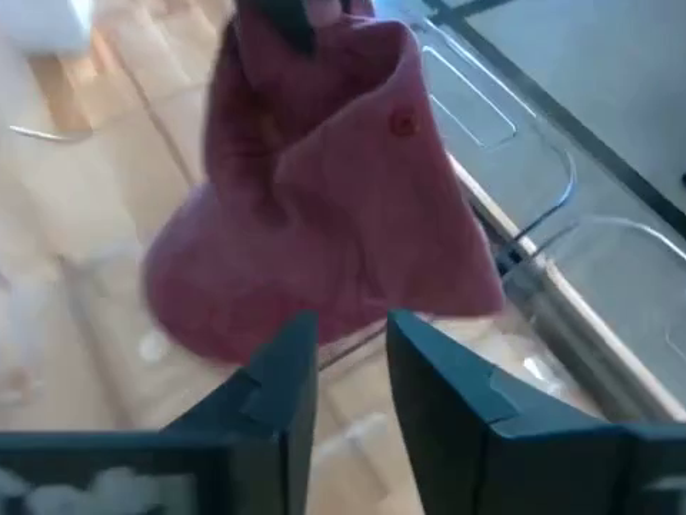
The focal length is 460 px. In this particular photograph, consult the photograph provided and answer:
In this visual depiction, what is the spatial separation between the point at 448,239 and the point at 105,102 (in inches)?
12.58

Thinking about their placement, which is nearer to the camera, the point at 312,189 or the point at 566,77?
the point at 312,189

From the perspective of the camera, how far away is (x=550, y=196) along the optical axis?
4.597 feet

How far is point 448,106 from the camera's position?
155.8 cm

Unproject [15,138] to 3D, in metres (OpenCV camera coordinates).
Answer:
(-0.249, -0.091, 0.335)

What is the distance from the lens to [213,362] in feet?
0.87

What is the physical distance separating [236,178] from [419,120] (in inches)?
3.41

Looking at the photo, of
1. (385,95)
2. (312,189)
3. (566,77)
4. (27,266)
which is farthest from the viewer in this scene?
(566,77)

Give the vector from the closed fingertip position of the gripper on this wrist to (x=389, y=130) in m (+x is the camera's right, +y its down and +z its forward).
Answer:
(0.011, -0.061, 0.048)

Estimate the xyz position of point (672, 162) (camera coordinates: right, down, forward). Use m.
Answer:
(1.030, -0.298, 1.502)

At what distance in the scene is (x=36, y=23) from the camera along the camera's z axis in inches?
13.55

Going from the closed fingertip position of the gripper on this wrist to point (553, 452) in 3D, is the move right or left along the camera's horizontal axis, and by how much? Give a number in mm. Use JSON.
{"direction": "right", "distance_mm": 17}

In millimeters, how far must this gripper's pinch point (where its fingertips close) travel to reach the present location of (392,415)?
166

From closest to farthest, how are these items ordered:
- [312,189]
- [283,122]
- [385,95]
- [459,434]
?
1. [459,434]
2. [385,95]
3. [312,189]
4. [283,122]

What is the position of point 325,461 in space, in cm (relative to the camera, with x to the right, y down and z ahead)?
(-1.0, 10.7, 24.4)

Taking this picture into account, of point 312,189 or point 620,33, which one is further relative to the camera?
point 620,33

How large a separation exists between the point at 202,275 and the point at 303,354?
5.60 inches

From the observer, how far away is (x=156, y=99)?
0.36 metres

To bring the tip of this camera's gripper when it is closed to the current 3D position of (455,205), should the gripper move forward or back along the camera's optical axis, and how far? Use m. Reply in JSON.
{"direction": "forward", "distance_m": 0.051}

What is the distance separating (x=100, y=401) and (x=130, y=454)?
255 mm

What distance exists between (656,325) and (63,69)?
136.9 cm

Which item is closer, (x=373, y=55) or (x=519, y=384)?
(x=519, y=384)

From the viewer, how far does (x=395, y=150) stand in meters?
0.16

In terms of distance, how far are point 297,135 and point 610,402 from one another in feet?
0.73

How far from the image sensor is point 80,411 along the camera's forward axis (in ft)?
0.81

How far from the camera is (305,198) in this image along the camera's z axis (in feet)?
0.60

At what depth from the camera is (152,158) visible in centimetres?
33.4
